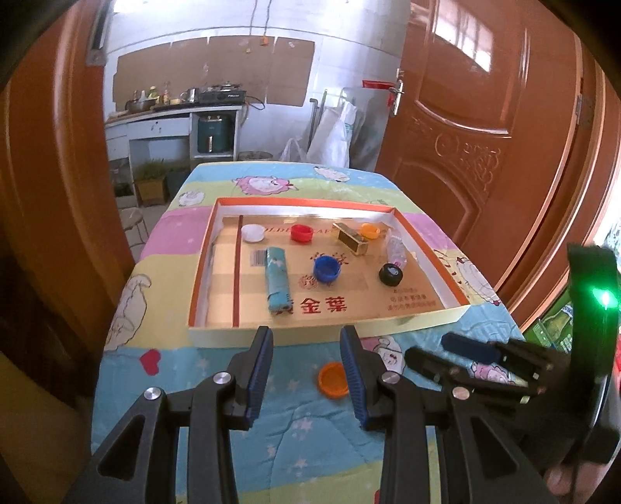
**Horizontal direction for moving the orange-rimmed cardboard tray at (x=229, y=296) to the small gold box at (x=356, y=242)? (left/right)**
Right.

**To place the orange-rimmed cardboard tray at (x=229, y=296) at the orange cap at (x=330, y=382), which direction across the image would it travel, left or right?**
Right.

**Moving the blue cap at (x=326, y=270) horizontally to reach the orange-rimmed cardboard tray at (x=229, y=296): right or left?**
Left.

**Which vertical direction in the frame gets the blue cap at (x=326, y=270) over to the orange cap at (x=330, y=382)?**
Down.

